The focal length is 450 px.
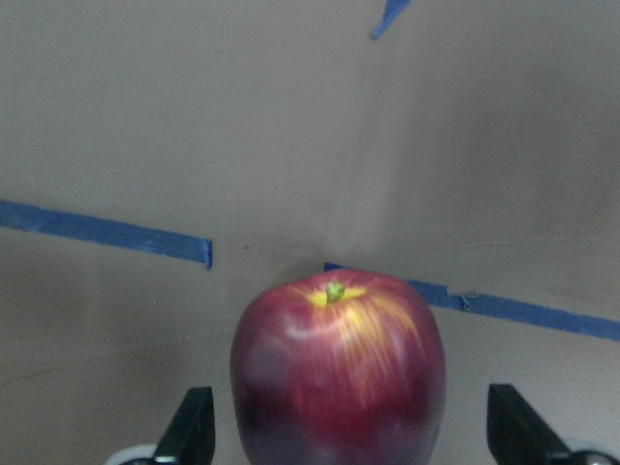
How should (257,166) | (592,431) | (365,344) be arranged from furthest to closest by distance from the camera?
(592,431), (257,166), (365,344)

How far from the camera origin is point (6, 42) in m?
0.162

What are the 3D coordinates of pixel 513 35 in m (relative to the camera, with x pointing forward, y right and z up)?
(0.194, 0.087, 0.086)

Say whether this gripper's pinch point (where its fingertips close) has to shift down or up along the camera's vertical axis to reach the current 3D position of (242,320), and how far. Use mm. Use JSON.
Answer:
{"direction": "up", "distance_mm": 22}

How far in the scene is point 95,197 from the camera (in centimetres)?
17.5

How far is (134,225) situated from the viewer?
0.586ft

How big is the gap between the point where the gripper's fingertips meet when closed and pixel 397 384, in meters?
0.019

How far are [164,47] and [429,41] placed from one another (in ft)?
0.353

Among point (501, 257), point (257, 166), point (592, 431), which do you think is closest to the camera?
point (257, 166)

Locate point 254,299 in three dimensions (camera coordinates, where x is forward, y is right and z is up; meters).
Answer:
(0.190, -0.025, -0.028)

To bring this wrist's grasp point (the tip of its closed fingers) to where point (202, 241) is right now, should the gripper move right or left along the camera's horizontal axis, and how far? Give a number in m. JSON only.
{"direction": "left", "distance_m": 0.057}

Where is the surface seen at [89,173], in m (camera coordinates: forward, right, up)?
(0.173, -0.086, 0.023)

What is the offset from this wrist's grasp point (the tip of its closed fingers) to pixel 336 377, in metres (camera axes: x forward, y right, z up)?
(-0.004, -0.004, 0.008)

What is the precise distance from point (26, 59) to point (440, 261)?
184 millimetres

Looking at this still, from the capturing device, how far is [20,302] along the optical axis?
17.5 cm

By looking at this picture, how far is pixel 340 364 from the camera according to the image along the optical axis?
0.517ft

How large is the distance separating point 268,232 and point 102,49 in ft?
0.307

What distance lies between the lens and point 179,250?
183mm

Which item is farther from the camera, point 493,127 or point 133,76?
point 493,127

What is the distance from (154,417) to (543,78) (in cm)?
22.5

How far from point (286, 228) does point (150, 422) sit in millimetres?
101

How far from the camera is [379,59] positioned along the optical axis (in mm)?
186

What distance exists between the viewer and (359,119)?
188mm

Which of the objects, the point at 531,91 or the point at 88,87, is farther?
the point at 531,91

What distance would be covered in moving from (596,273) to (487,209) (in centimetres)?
6.8

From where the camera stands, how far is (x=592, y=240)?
0.215 metres

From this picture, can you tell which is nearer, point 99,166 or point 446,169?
point 99,166
